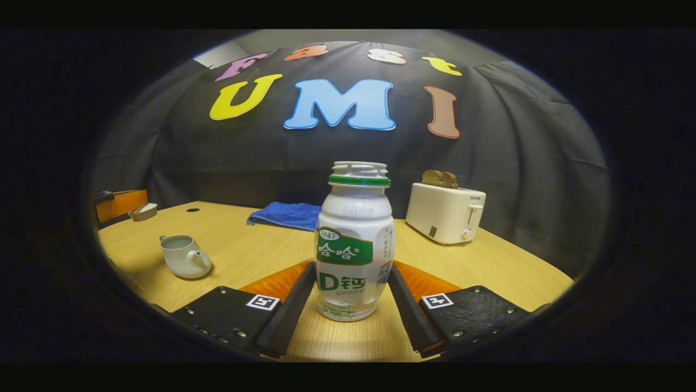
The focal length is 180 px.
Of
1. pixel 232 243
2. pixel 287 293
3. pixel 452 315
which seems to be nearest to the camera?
pixel 452 315

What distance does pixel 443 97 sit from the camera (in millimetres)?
453

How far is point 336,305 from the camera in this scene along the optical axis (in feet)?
0.45

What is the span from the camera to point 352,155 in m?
0.55

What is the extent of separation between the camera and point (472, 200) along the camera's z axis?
1.086ft

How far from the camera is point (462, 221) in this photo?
0.34 meters

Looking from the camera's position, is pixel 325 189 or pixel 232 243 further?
pixel 325 189

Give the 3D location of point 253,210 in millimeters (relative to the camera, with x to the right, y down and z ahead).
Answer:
(-326, -9, 589)

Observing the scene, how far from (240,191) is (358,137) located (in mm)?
496

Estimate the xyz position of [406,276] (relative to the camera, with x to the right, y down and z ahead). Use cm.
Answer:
(4.6, 5.3, 11.8)

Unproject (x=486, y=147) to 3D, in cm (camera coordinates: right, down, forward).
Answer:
(55.8, -28.8, 48.6)

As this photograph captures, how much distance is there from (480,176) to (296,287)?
0.72m

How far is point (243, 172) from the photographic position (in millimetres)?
588

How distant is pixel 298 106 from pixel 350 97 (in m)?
0.19

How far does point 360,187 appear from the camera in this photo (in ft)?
0.36

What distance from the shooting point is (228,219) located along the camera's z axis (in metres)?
0.47

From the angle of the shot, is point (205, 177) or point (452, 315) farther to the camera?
point (205, 177)

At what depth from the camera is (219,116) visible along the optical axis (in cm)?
51.1

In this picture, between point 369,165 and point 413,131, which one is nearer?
point 369,165

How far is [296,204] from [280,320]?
546mm

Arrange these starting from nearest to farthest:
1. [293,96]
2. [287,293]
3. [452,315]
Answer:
[452,315], [287,293], [293,96]

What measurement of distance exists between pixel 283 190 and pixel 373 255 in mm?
555

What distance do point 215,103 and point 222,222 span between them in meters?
0.63
